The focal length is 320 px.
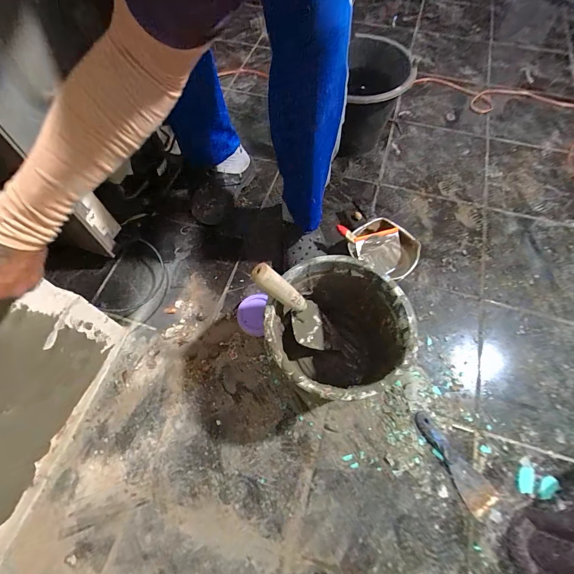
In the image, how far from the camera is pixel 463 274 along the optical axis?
835 millimetres

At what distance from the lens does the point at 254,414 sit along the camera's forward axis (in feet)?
2.216

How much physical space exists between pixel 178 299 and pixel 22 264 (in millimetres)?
437

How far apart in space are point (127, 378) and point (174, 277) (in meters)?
0.261

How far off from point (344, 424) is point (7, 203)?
2.111 ft

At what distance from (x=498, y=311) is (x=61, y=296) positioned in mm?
931

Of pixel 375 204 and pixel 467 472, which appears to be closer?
pixel 467 472

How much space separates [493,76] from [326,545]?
158.1 centimetres

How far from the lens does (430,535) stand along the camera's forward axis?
0.579 meters

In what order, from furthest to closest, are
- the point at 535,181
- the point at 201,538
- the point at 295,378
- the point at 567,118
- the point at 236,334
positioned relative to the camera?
the point at 567,118 > the point at 535,181 > the point at 236,334 > the point at 201,538 > the point at 295,378

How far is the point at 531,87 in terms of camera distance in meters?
1.177

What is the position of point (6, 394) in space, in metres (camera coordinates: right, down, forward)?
(-0.432, 0.165, 0.492)

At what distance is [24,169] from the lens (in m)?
0.324

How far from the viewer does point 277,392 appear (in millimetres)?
690

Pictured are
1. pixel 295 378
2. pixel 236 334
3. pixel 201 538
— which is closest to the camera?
pixel 295 378

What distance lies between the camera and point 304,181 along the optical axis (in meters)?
0.621

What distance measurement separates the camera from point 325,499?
23.87 inches

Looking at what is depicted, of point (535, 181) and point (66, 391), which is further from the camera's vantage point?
point (535, 181)

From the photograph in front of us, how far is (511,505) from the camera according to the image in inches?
23.45

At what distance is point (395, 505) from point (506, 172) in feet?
3.184

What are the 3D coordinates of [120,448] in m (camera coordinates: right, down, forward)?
(-0.339, 0.329, 0.650)

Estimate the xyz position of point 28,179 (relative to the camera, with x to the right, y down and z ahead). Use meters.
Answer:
(-0.262, -0.109, 0.324)

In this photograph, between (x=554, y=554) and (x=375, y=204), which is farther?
(x=375, y=204)
